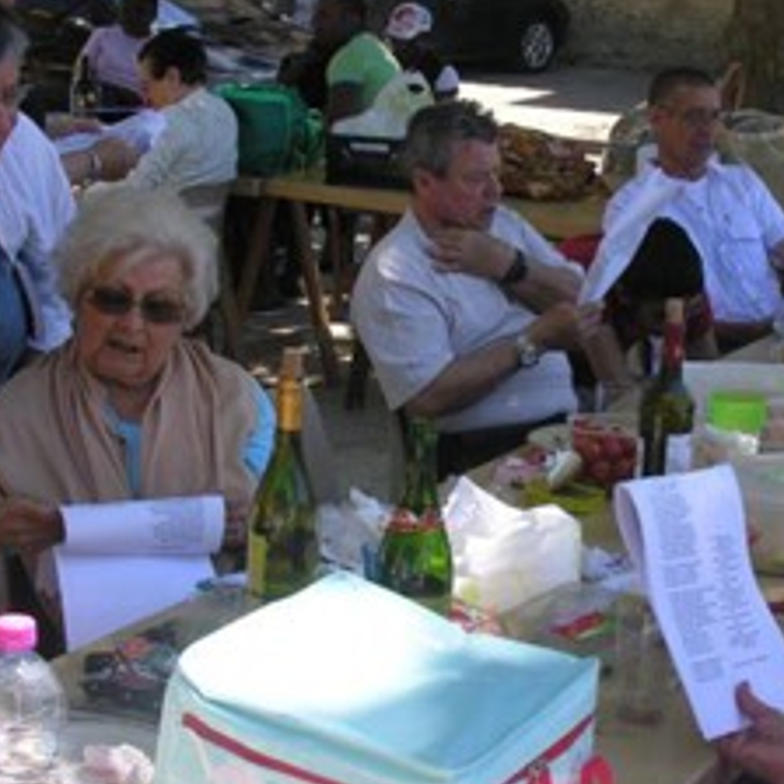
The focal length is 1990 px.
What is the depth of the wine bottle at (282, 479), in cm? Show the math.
Edges: (285, 351), (283, 596)
Physical span ≈ 36.1 cm
Span in the image = sqrt((285 - 283)^2 + (596 - 351)^2) = 245 px
Depth = focal length * physical span / span in the image = 1990 * 36.1 / 245 = 293.2 cm
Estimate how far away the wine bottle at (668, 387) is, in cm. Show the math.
Edges: (666, 302), (666, 471)
Physical span ≈ 31.0 cm
Span in the image = 471 - 302 = 169 px
Depth = focal length * physical span / span in the image = 1990 * 31.0 / 169 = 365.0 cm
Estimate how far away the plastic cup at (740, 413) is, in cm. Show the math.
Edges: (704, 413), (768, 413)
Physical span ≈ 11.7 cm
Span in the image = 768 - 704 = 64 px
Depth = focal length * physical span / span in the image = 1990 * 11.7 / 64 = 363.8 cm
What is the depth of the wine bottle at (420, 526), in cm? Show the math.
Edges: (417, 421), (417, 602)
Physical span ≈ 25.8 cm
Span in the image = 602 - 421 = 181 px
Depth = focal length * physical span / span in the image = 1990 * 25.8 / 181 = 283.7 cm
